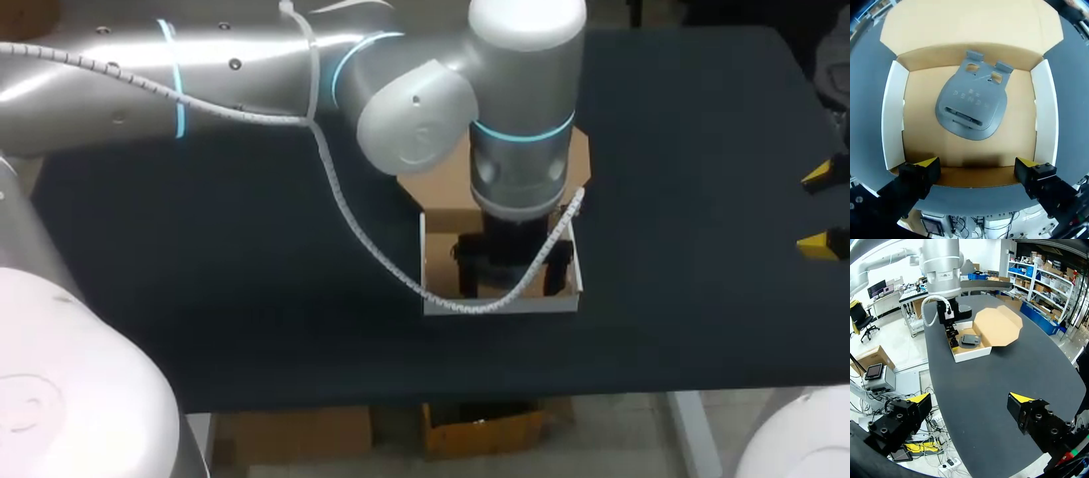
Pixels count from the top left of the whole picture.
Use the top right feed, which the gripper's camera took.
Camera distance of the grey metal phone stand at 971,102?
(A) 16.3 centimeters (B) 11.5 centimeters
B
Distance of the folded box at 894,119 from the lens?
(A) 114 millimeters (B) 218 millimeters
A
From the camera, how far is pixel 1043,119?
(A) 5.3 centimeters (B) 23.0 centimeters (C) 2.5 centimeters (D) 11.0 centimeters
D
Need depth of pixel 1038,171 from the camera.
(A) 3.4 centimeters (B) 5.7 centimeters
B
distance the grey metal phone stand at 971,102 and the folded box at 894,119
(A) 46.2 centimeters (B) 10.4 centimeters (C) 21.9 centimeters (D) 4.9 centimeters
B
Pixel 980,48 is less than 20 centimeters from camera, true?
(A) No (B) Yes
B
